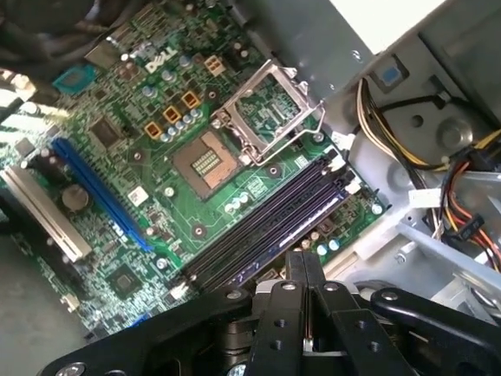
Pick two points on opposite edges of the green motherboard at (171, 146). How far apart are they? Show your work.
Real span ≈ 24.3 cm
Edge pixels: (45, 276), (261, 54)
Apparent span = √((261 − 45)² + (276 − 54)²) = 310 px
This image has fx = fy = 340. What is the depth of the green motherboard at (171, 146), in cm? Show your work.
Distance from the camera = focal length × real span / apparent span = 340 × 24.3 / 310 = 26.7 cm
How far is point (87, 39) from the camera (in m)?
0.204
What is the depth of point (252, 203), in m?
0.266
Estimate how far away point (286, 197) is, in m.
0.259
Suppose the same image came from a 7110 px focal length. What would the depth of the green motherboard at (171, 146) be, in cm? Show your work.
Distance from the camera = focal length × real span / apparent span = 7110 × 24.3 / 310 = 557.3 cm
